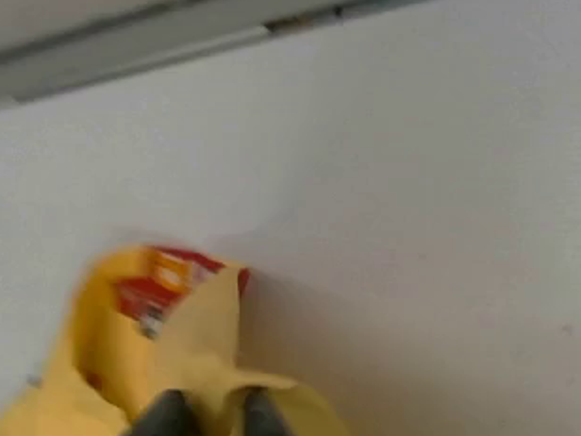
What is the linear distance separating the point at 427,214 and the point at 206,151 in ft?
0.40

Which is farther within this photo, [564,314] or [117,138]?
[117,138]

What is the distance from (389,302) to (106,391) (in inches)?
6.78

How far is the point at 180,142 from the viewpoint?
1.288 feet

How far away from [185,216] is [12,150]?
140 millimetres

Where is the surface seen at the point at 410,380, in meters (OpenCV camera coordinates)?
(0.052, 0.071, 0.325)

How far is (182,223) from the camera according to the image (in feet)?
1.28

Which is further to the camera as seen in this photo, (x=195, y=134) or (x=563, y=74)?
(x=195, y=134)

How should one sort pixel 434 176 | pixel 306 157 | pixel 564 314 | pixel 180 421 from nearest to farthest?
pixel 180 421 < pixel 564 314 < pixel 434 176 < pixel 306 157

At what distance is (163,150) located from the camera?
0.40m

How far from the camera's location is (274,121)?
14.41 inches

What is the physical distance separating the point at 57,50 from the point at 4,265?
134 millimetres

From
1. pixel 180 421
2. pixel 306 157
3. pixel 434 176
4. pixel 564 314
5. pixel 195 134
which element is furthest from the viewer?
pixel 195 134

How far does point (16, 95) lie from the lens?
1.494 feet

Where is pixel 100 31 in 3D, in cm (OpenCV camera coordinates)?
(-10.7, -10.4, 42.5)

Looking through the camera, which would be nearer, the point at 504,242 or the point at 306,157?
the point at 504,242

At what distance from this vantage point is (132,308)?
0.39m

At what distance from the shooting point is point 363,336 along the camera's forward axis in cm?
33.7

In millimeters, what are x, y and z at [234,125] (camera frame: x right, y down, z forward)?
(-28, -45, 377)

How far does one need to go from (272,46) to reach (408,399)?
17.8cm

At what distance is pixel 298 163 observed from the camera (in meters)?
0.36

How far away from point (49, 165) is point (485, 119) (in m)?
0.25

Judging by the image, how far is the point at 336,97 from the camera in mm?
351
